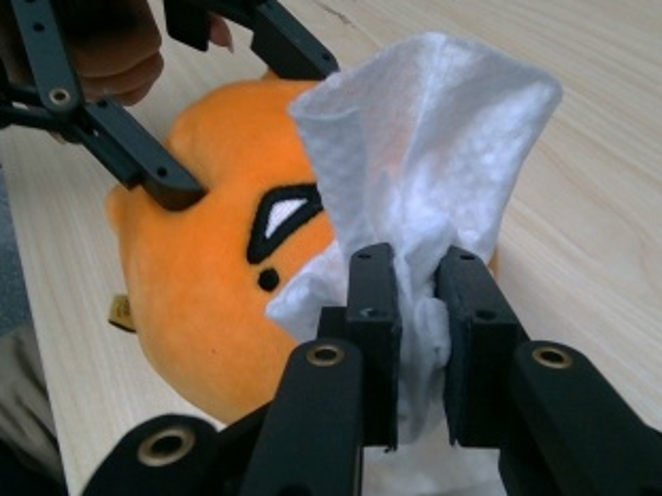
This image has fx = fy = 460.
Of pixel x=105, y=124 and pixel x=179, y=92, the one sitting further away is pixel x=179, y=92.
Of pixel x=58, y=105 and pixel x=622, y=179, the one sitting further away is pixel x=622, y=179.
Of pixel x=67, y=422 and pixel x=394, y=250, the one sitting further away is pixel x=67, y=422.
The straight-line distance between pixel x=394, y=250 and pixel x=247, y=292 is 37 mm.
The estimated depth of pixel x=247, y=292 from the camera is 111 mm.
